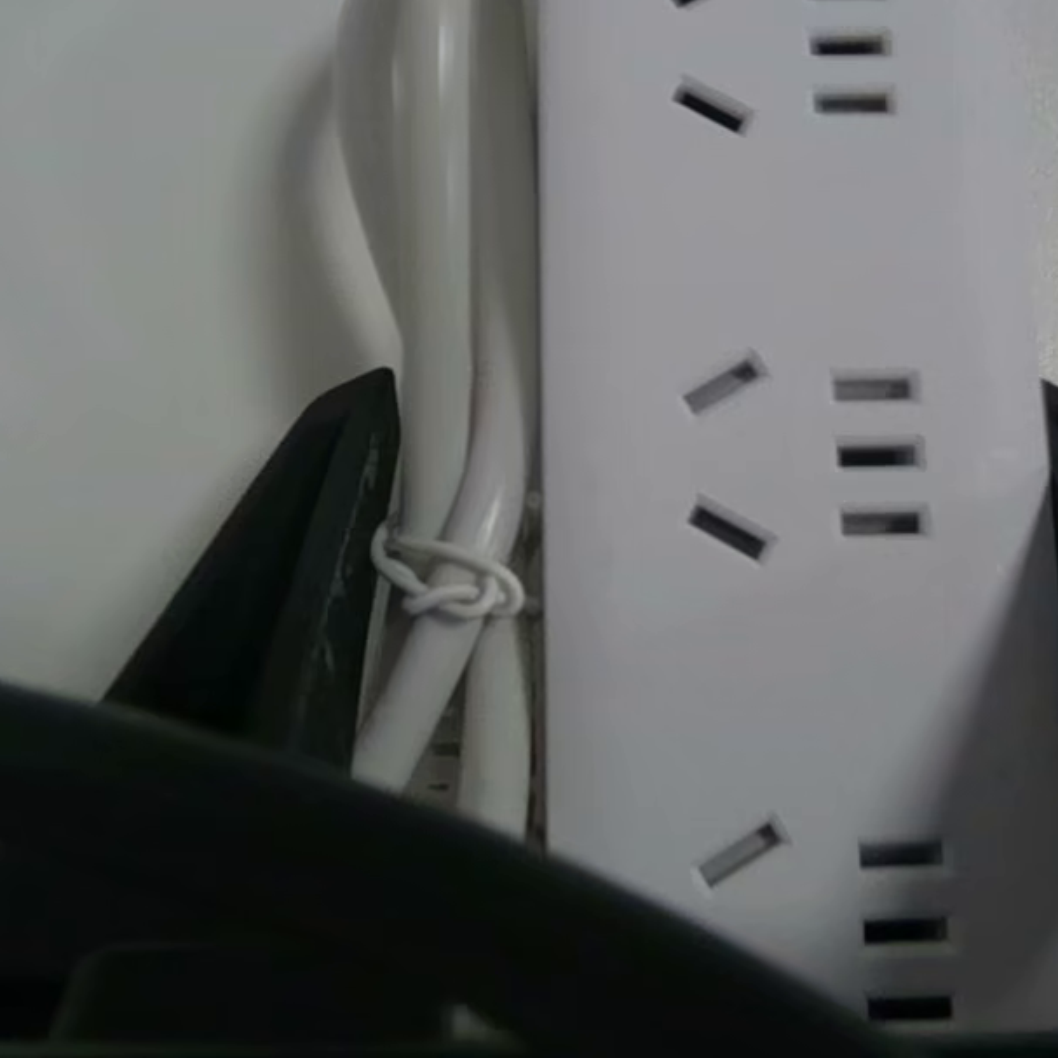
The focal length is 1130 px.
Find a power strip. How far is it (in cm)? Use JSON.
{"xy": [804, 663], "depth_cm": 10.0}
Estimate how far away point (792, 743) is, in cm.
9.9
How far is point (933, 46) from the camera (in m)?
0.111
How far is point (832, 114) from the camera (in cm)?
11.0
